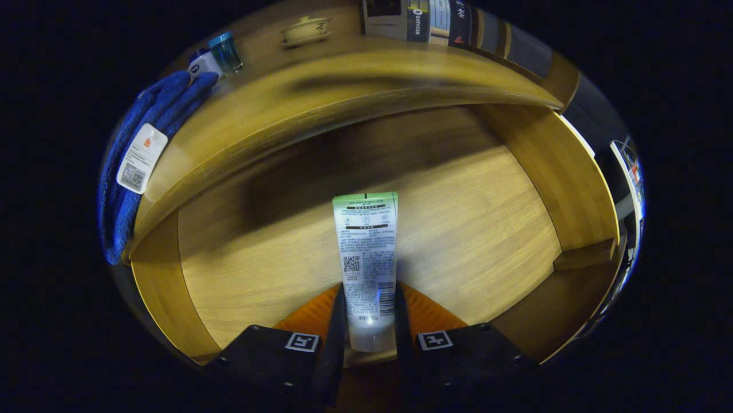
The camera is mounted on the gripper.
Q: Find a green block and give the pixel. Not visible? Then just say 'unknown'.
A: unknown
